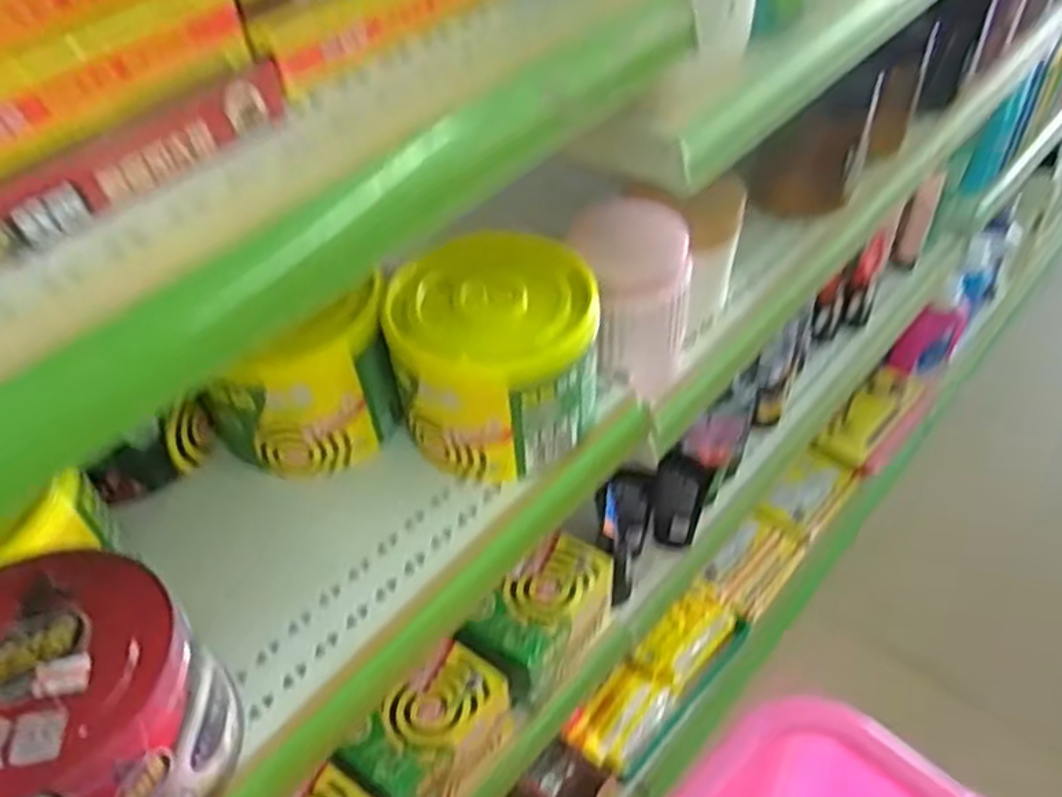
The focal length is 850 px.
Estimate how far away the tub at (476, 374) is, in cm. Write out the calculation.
Opposite edges: (489, 232), (489, 484)
True size ~ 17.0 cm
Apparent size = 484 - 232 = 252 px
Distance = focal length * true size / apparent size = 850 * 17.0 / 252 = 57.3 cm
